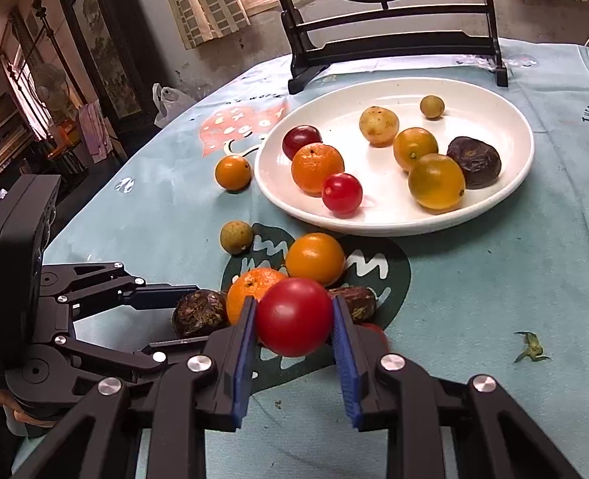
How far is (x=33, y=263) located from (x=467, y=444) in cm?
16.8

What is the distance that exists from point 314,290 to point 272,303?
1.6cm

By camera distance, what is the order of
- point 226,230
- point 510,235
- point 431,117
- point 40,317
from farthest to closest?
point 431,117 > point 226,230 > point 510,235 > point 40,317

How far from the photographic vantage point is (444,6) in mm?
321

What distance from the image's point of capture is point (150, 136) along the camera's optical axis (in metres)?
1.53

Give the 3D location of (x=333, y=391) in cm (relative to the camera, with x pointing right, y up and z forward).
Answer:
(2.1, -8.3, 15.2)

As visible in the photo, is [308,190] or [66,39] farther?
[66,39]

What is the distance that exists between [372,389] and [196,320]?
146 millimetres

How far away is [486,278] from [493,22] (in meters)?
0.40

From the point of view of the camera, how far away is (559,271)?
0.452 ft

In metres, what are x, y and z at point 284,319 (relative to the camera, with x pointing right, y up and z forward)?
(-0.004, -0.029, 0.108)

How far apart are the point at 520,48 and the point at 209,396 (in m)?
0.67

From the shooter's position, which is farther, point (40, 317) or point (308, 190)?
point (308, 190)

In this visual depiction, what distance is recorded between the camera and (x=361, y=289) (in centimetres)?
16.0

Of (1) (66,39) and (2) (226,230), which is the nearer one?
(2) (226,230)

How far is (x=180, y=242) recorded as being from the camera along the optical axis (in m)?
0.29

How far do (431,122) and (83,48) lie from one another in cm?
204.5

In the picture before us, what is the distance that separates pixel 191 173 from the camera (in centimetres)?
37.8

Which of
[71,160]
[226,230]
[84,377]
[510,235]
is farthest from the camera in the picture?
[71,160]

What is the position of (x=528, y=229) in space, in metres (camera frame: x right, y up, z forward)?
(0.161, 0.005, 0.167)

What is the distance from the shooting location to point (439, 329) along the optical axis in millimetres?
153

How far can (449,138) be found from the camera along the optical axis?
25.7cm

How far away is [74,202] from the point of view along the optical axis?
5.418ft
